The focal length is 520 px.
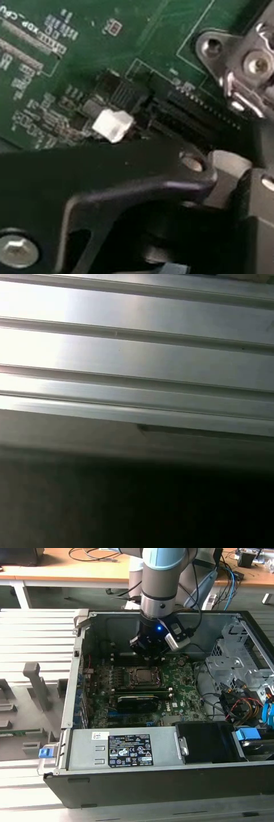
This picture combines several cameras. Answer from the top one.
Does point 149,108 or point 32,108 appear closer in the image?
point 149,108

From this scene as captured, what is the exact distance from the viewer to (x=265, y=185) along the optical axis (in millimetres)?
117

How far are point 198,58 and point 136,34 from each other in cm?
1.9

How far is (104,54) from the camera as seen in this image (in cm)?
15.7

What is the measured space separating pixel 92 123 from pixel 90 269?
0.064 m

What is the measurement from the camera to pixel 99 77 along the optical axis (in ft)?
0.525

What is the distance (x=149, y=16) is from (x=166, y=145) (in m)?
0.050

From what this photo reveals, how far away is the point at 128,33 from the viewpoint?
0.152 m

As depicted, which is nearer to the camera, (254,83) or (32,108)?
(254,83)

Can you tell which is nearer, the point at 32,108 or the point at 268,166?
the point at 268,166

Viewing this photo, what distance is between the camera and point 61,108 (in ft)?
0.549

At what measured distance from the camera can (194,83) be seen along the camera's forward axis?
155mm

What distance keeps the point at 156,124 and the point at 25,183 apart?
0.075m

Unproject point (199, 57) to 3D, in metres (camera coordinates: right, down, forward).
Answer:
(0.018, -0.023, 0.151)

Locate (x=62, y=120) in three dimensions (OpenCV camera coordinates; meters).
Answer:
(-0.022, -0.005, 0.169)

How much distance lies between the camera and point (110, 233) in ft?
0.354

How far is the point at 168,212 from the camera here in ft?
0.351

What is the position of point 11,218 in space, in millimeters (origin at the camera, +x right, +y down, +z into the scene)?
(-18, 12, 78)

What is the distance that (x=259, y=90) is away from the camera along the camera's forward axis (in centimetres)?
14.7

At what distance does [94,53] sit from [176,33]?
2.5cm
